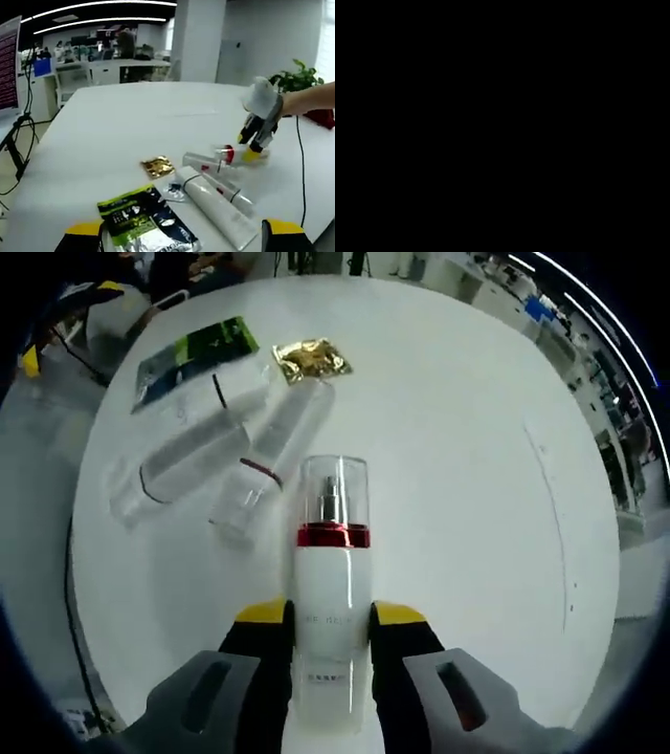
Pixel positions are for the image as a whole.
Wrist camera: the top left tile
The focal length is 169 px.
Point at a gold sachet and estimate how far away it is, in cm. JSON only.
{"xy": [157, 167], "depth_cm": 37.4}
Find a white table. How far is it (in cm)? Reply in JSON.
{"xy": [126, 121], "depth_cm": 55.1}
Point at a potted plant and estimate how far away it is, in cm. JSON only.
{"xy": [301, 80], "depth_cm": 79.6}
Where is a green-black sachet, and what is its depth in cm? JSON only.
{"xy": [147, 230], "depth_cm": 23.6}
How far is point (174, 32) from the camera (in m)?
2.73
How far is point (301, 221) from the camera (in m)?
0.26
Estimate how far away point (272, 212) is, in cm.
28.8
